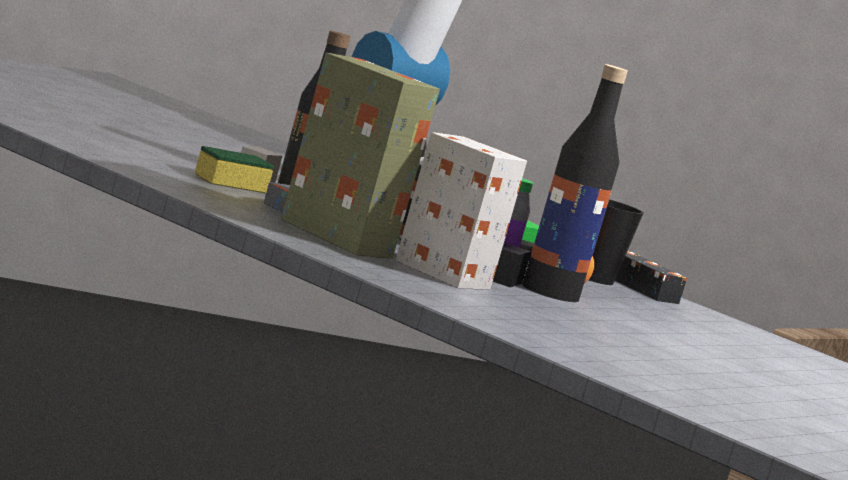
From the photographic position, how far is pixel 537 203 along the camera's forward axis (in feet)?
20.078

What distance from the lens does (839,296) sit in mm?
6603

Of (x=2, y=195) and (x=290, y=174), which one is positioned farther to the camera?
(x=2, y=195)

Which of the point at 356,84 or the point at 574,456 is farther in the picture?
the point at 574,456

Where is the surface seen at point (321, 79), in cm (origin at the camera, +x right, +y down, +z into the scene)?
(-13.0, -20.3, 275.9)

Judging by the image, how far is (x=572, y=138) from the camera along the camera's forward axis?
9.072 ft

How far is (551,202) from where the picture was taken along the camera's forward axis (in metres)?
2.772

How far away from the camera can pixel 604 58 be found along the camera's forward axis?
19.958ft

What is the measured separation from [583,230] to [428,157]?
0.224 meters

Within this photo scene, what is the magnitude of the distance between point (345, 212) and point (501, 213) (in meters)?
0.195

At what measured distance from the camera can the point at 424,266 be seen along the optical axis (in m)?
2.695

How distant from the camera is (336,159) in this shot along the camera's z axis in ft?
8.950

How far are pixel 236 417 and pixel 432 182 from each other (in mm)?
2275

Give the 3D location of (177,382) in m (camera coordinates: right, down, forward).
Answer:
(-0.568, 0.329, 5.035)

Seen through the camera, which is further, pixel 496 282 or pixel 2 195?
pixel 2 195

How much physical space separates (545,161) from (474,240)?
346.0 centimetres

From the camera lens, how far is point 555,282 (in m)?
2.769

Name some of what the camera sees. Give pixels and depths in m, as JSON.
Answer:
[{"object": "bottle", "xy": [578, 198], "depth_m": 2.752}]
